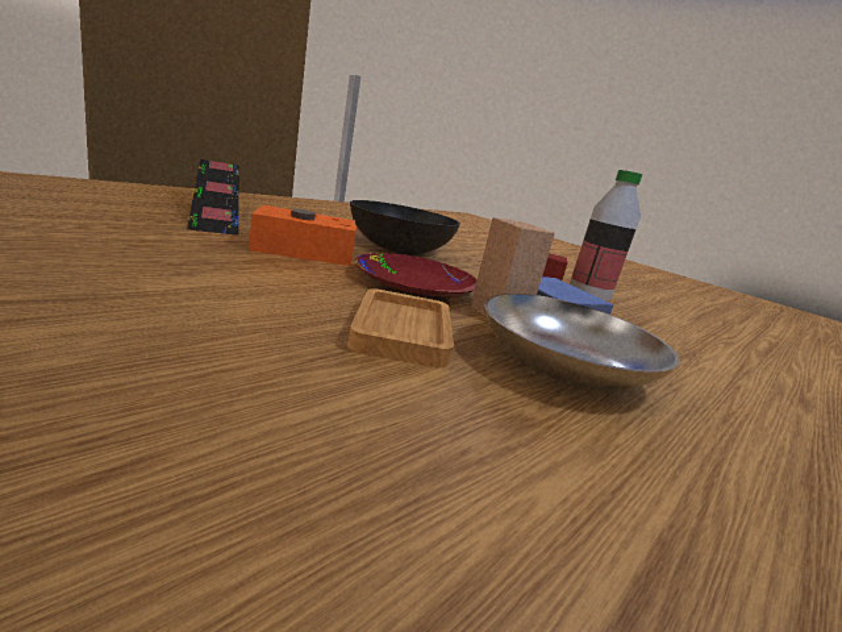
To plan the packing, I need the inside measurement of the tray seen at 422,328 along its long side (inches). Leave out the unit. 3.6
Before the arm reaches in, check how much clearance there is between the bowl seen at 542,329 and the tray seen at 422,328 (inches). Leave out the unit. 1.1
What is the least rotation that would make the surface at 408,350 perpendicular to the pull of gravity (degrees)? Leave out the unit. 89
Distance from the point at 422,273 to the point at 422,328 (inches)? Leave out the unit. 7.4
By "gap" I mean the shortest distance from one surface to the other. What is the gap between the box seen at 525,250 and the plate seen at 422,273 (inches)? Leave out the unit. 0.2
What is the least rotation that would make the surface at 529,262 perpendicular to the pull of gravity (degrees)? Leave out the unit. 90
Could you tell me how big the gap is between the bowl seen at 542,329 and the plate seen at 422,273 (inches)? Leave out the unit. 2.4
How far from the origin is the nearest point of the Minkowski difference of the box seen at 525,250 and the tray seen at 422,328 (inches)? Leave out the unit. 2.0
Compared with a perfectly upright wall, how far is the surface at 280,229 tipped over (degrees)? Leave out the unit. 0
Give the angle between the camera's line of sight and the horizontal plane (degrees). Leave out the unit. 19
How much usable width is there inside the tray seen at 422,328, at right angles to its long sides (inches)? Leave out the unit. 2.3
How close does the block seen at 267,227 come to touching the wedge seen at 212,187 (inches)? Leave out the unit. 1.0
